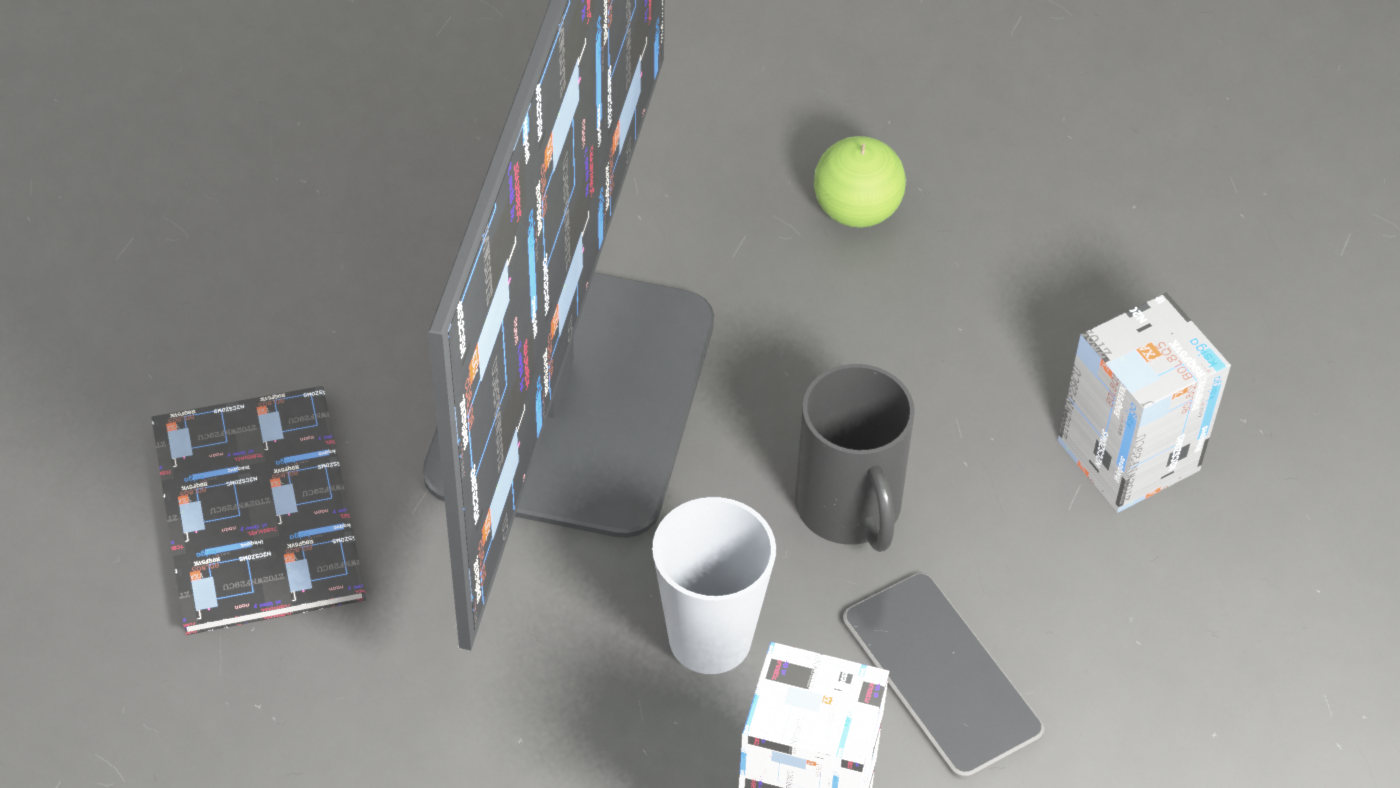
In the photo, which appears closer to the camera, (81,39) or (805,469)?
(805,469)

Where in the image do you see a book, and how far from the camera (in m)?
(256, 510), 1.878 m

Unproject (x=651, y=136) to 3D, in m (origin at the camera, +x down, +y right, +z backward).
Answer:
(-0.199, -0.038, -2.106)

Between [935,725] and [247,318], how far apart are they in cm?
59.3

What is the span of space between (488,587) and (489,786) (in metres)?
0.132

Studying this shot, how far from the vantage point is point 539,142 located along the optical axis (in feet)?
5.351

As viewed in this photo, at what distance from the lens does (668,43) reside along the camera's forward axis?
216.5cm

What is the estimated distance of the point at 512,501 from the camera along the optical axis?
1.774 metres

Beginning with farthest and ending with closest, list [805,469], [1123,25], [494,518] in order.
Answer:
[1123,25] > [805,469] > [494,518]

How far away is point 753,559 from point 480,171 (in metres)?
0.451

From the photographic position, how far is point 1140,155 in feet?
6.904

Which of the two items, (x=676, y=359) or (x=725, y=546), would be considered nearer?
(x=725, y=546)

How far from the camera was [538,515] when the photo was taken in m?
1.883

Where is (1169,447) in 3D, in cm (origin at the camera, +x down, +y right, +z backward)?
(3.7, 32.3, -187.1)

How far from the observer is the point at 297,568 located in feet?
6.071

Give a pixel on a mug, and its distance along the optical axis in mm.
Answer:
[848, 478], 1821 mm

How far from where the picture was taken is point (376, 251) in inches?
80.00

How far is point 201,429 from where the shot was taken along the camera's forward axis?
191.8 centimetres

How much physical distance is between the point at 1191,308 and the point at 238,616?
2.397ft
